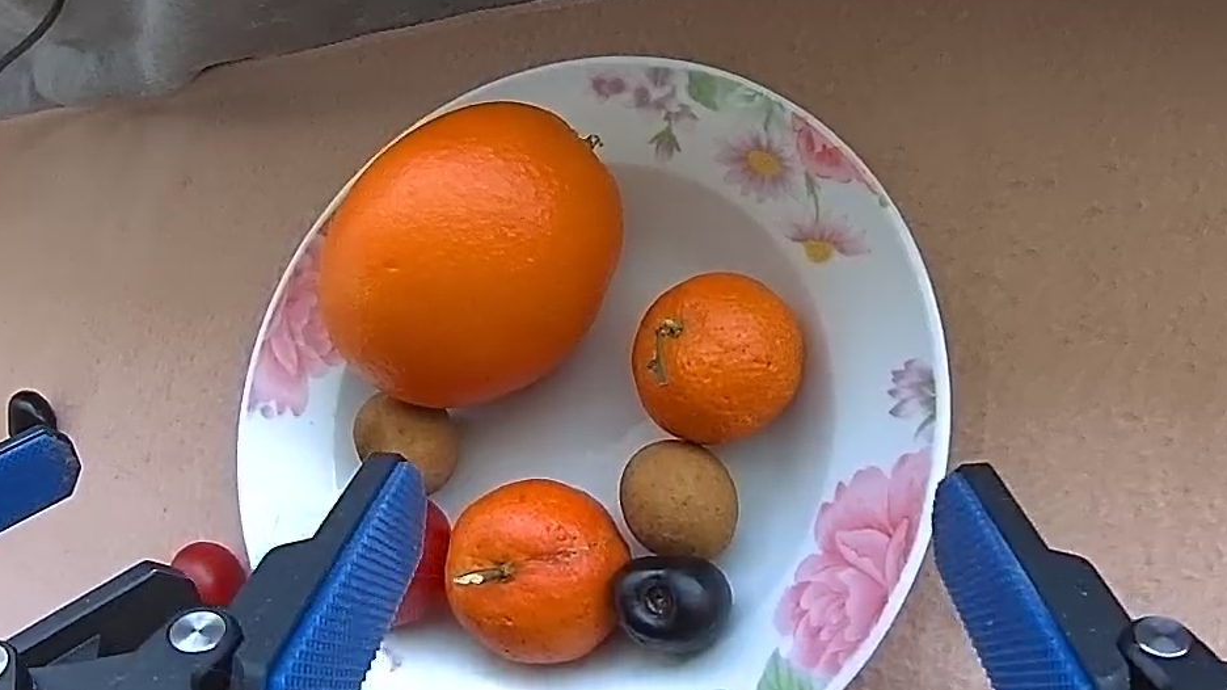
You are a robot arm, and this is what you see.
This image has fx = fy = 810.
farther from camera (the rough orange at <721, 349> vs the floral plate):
the floral plate
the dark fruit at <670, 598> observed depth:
0.149 metres
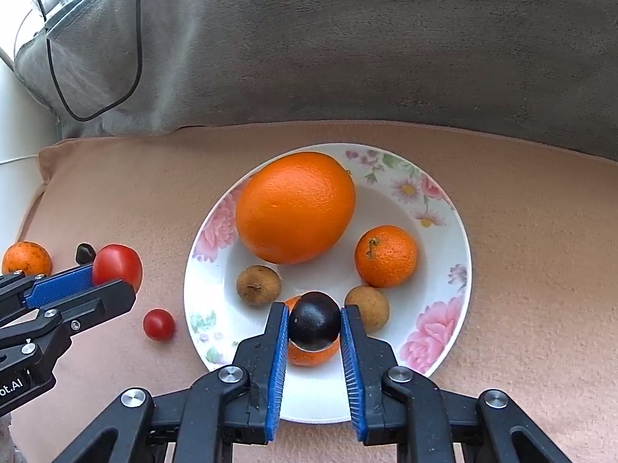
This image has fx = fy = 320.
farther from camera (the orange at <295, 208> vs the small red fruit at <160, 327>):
the small red fruit
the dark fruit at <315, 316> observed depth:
0.114 metres
